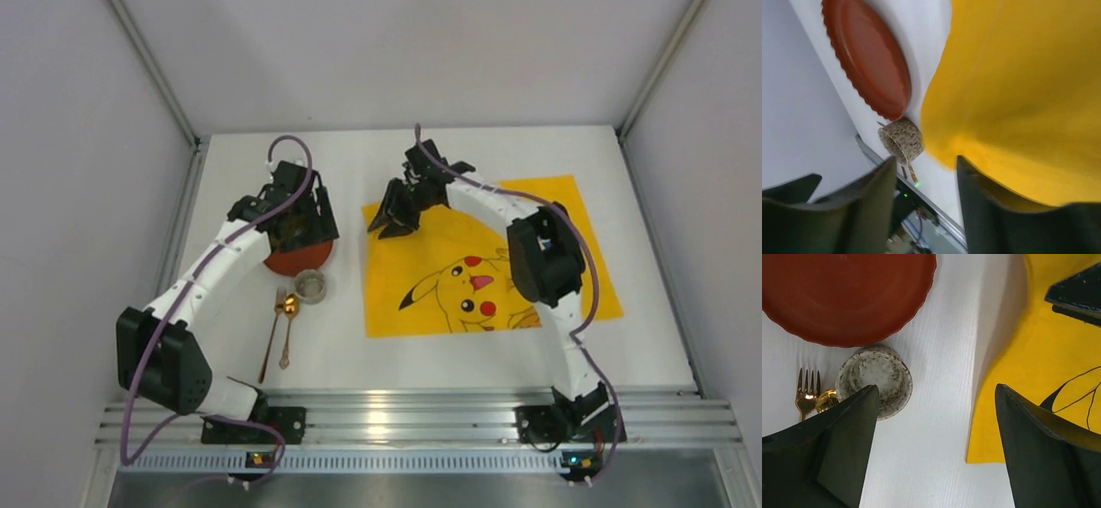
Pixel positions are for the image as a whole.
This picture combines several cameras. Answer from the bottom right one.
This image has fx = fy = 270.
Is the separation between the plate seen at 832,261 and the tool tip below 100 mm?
no
